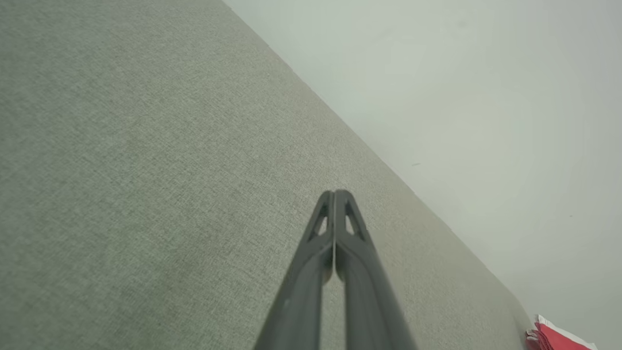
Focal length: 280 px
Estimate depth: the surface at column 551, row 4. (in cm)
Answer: approximately 46.3 cm
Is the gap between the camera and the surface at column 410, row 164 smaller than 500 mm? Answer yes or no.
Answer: no
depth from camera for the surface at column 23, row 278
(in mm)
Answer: approximately 118 mm
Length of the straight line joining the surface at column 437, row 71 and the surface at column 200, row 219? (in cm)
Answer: approximately 55.4 cm
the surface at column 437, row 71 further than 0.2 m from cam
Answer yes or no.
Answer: yes
